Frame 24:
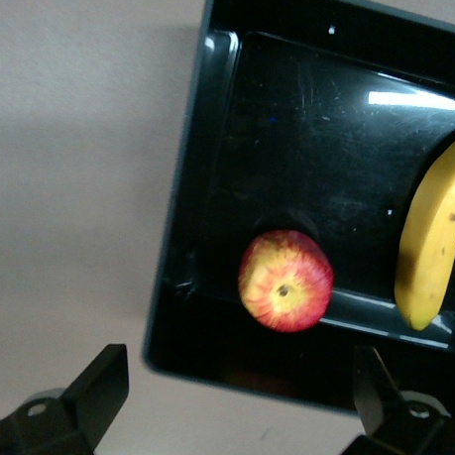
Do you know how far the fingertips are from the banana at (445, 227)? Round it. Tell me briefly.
About 8 in.
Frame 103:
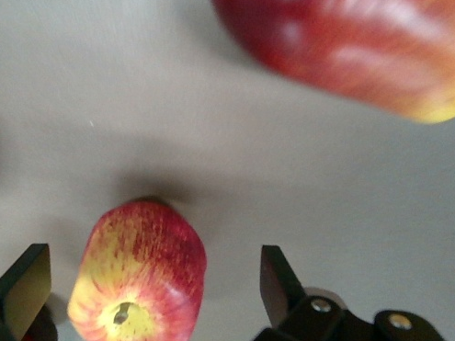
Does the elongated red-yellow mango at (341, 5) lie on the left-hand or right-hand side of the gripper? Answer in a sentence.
Pretty sure it's right.
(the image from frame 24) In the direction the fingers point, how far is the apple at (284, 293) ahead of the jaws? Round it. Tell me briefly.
Estimated 4 in.
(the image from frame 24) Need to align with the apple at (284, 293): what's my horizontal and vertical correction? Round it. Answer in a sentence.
Go 1 in to the right and 0 in up.
